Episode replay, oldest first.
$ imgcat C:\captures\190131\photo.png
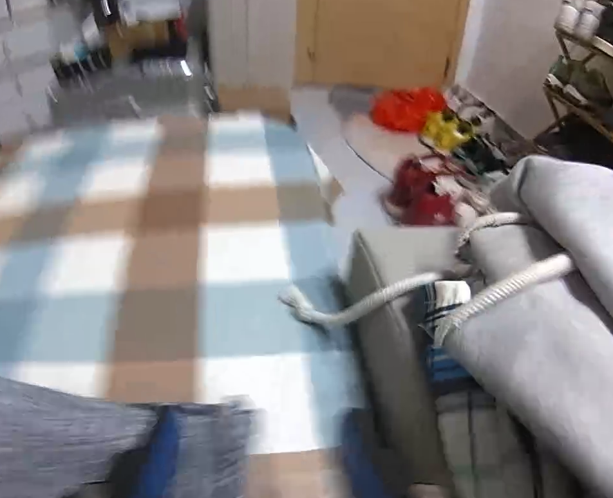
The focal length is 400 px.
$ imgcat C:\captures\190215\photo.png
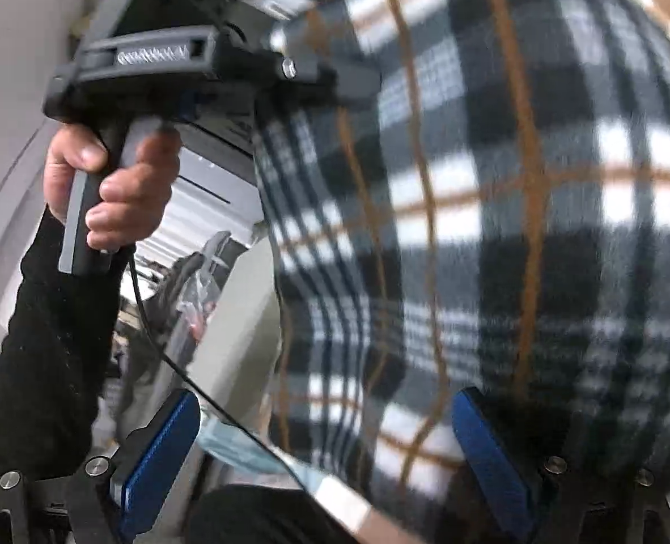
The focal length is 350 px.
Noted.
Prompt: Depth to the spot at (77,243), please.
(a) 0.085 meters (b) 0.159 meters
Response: (b)

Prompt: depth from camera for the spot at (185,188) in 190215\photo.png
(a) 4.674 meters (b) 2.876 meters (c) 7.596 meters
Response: (b)

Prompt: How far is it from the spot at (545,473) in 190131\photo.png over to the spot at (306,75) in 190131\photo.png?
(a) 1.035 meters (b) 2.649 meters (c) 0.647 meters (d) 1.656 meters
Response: (d)

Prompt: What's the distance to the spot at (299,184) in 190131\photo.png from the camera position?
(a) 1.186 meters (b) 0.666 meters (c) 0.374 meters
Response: (c)

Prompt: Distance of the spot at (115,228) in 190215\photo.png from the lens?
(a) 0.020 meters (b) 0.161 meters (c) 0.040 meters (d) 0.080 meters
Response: (b)

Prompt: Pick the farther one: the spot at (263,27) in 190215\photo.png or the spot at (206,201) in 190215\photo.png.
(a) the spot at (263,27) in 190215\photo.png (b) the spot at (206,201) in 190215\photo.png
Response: (b)

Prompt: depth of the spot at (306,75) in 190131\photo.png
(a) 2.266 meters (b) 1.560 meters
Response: (b)

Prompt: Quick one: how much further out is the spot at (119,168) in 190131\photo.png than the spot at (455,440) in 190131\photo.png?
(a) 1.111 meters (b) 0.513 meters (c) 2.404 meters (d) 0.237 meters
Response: (d)

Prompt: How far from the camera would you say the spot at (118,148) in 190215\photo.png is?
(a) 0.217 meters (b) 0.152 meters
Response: (b)

